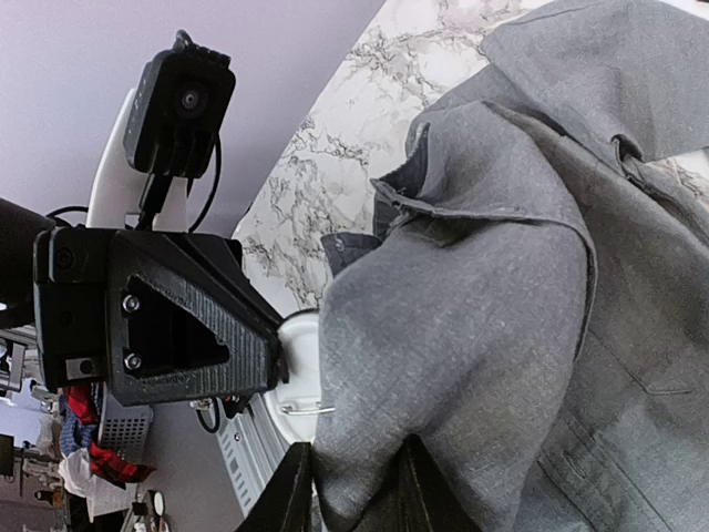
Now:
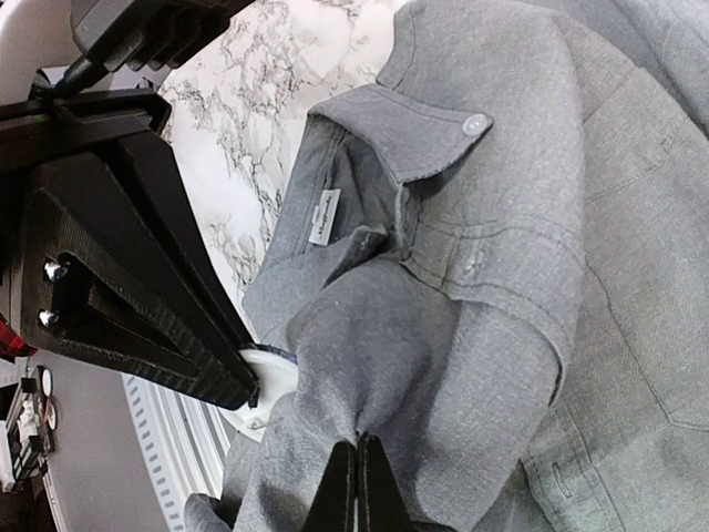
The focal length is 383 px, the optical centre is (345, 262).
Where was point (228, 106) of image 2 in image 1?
[288, 255]
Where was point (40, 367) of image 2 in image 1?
[152, 491]
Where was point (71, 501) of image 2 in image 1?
out of view
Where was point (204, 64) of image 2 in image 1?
[261, 221]
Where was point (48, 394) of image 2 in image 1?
[160, 513]
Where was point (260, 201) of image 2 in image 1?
hidden
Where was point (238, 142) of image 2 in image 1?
[302, 283]
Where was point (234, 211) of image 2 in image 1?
hidden
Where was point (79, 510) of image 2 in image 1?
out of view
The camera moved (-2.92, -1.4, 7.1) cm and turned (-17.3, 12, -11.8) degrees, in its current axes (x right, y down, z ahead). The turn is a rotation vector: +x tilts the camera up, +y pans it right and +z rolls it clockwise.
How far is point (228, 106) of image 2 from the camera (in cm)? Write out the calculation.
In image 1: (288, 255)
Lens distortion: too large to triangulate
Depth ≈ 30.6 cm
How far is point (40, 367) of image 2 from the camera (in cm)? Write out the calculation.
In image 1: (152, 491)
Lens distortion: too large to triangulate
Depth ≈ 46.8 cm
